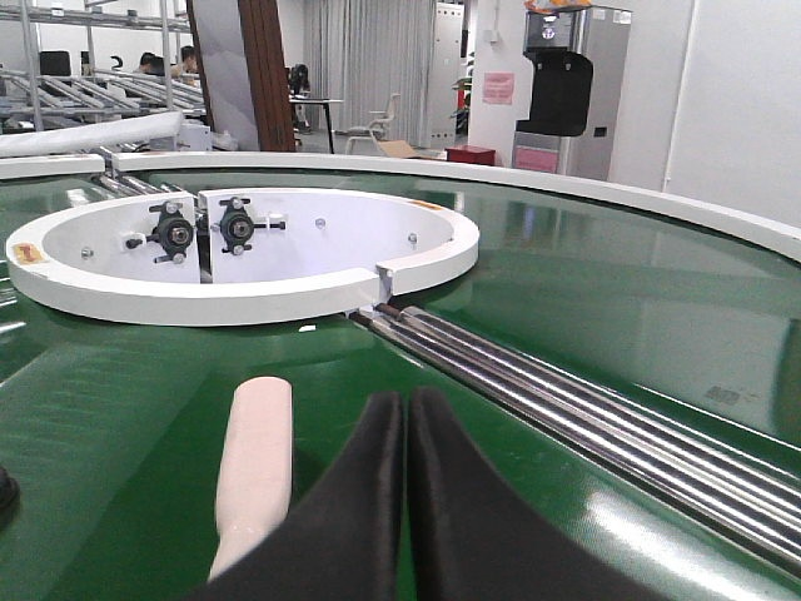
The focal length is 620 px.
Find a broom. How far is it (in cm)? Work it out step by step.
Pixel: (253, 463)
Endpoints: (218, 475), (292, 483)
Apparent span = √((292 − 218)² + (483 − 475)²) = 74 px
True span ≈ 4.1 cm
Distance = focal length × true span / apparent span = 620 × 4.1 / 74 = 34.4 cm
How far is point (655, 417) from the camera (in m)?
0.50
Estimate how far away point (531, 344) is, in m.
0.63
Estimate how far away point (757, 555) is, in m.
0.36
